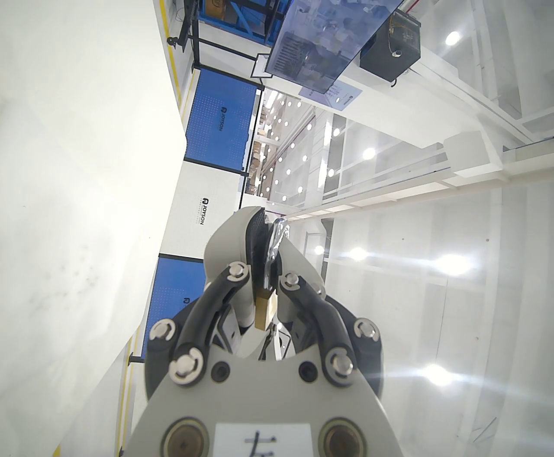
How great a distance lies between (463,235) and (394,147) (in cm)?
326.8

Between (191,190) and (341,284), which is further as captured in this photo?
(341,284)

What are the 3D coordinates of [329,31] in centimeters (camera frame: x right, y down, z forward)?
(56.6, -184.6, 182.7)

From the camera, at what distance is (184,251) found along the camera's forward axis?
2997mm

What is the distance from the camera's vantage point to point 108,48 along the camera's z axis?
0.580 ft

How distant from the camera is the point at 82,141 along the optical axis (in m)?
0.18

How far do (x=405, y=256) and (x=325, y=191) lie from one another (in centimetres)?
425.9

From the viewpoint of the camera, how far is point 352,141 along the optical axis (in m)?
8.16

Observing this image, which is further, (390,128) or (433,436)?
(433,436)

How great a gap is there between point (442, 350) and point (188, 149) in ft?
26.32

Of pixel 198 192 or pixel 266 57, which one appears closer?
pixel 266 57

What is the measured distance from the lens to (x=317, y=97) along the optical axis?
3.29 metres

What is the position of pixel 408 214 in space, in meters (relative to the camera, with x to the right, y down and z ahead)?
(4.491, -0.443, 6.521)

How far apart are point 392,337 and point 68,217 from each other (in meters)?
8.63

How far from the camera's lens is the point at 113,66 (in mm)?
193

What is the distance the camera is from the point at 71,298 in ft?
0.72

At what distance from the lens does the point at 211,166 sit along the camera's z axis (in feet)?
10.06
